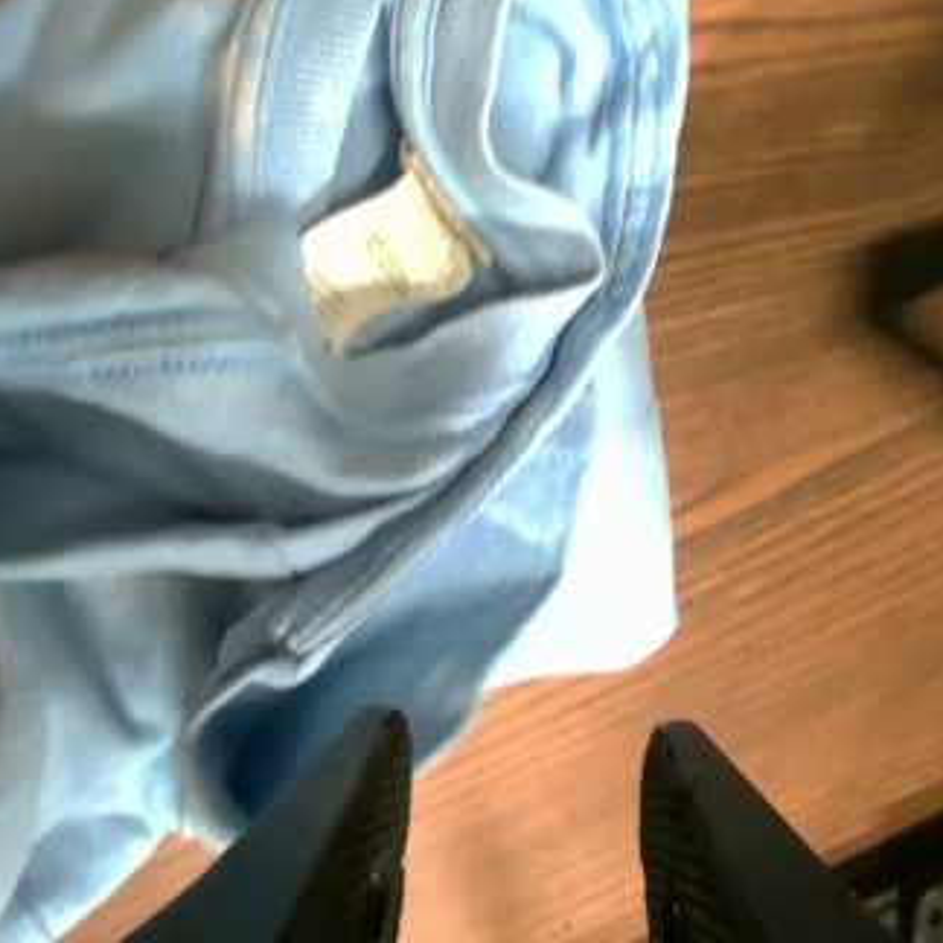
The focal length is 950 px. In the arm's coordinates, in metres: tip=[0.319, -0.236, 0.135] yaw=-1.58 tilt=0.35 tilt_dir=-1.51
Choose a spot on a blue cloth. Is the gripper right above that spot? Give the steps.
Blue cloth: pixel (68, 516)
Spot straight below the gripper: (353, 401)
Error right in the image ≈ -0.051 m
Error up in the image ≈ -0.013 m
Image right, in the arm's axes = (cos(yaw), sin(yaw)) = (cos(-1.58), sin(-1.58)) = (-0.009, -1.000)
Image up, in the arm's axes = (-sin(yaw), cos(yaw)) = (1.000, -0.009)
Move = error right * image right + error up * image up = -0.051 * (-0.009, -1.000) + (-0.013) * (1.000, -0.009) = (-0.013, 0.051) m
New position = tip + move = (0.319, -0.236) + (-0.013, 0.051) = (0.306, -0.185) m
Distance to move = sqrt((-0.013)^2 + 0.051^2) = 0.053 m
Lined up (within 0.02 m)? 0.053 >= 0.02, so no
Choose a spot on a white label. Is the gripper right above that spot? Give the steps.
White label: pixel (391, 254)
Spot straight below the gripper: (353, 401)
Error right in the image ≈ 0.012 m
Error up in the image ≈ 0.023 m
Image right, in the arm's axes = (cos(yaw), sin(yaw)) = (cos(-1.58), sin(-1.58)) = (-0.009, -1.000)
Image up, in the arm's axes = (-sin(yaw), cos(yaw)) = (1.000, -0.009)
Move = error right * image right + error up * image up = 0.012 * (-0.009, -1.000) + 0.023 * (1.000, -0.009) = (0.023, -0.012) m
New position = tip + move = (0.319, -0.236) + (0.023, -0.012) = (0.342, -0.248) m
Distance to move = sqrt(0.023^2 + (-0.012)^2) = 0.026 m
Lined up (within 0.02 m)? 0.026 >= 0.02, so no
